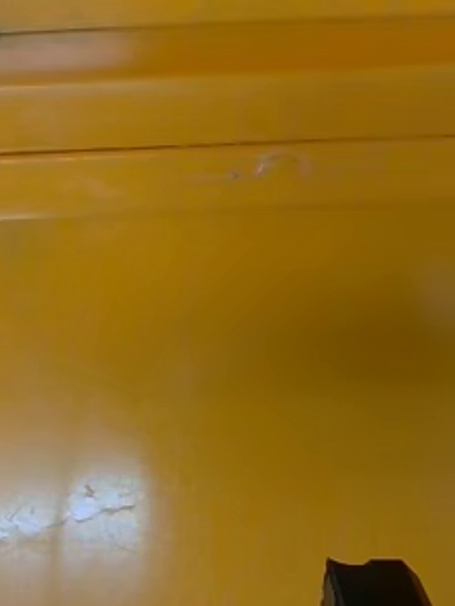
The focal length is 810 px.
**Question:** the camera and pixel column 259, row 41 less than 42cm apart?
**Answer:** yes

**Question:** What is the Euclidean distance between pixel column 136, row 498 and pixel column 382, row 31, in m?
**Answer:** 0.174m

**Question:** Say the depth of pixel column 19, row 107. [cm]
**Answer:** 16.3cm

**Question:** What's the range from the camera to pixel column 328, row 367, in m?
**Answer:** 0.270m

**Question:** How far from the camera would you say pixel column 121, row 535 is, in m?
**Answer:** 0.293m

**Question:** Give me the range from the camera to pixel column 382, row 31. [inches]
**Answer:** 8.6in

